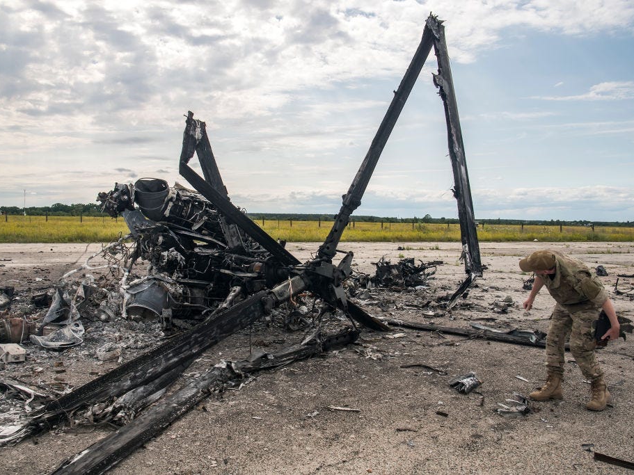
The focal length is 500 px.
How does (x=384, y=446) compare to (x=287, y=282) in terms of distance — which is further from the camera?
(x=287, y=282)

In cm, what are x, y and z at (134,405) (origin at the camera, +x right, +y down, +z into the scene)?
(-181, 167, 491)

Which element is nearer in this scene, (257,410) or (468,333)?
(257,410)

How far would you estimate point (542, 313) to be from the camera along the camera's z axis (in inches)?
431

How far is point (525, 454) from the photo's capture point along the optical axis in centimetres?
438

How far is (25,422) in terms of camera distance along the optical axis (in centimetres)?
449

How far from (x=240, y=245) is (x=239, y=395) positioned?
3620mm

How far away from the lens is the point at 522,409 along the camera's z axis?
5261mm

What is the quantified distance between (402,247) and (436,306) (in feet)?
63.3

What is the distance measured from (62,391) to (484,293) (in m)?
10.9

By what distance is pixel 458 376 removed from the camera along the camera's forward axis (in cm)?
633

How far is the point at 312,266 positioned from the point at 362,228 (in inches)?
1915

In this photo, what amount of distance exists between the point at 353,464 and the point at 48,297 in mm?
8066

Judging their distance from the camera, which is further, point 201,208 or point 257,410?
point 201,208

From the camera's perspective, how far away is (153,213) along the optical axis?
8.60 metres

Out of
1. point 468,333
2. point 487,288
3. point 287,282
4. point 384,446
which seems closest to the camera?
point 384,446

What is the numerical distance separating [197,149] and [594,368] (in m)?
6.50

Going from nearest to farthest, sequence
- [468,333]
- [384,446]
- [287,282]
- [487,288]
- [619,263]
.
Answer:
1. [384,446]
2. [287,282]
3. [468,333]
4. [487,288]
5. [619,263]

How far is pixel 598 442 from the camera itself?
4.62 metres

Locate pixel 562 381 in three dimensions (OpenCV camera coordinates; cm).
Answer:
(298, 175, 615)

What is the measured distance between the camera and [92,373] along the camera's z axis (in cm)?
628

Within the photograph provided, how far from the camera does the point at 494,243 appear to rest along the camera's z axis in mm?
39416

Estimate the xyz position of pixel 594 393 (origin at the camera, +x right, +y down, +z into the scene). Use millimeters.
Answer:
(2958, 1670, 5402)
